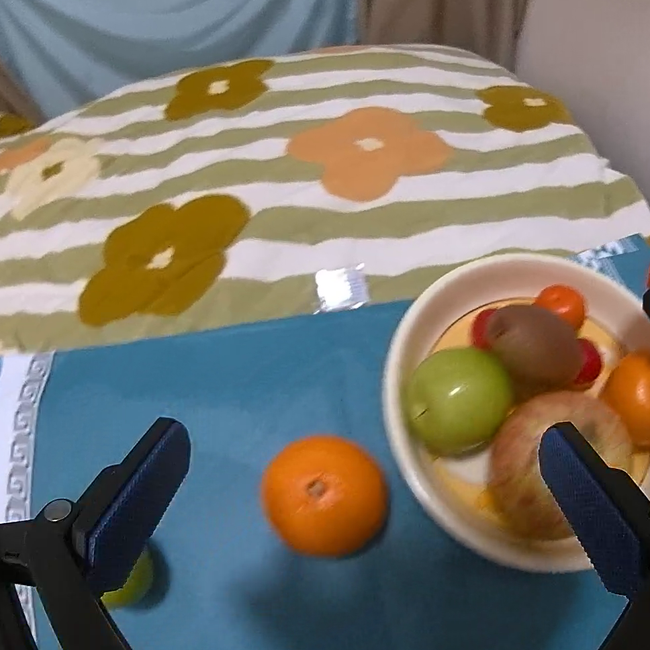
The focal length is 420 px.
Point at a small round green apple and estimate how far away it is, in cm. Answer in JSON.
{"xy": [456, 397], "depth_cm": 18.6}
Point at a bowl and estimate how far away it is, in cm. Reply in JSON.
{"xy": [468, 289], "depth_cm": 25.9}
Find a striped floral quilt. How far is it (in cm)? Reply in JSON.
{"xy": [188, 201], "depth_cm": 62.0}
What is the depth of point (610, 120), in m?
0.824
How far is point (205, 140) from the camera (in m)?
0.735
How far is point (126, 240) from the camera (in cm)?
58.7
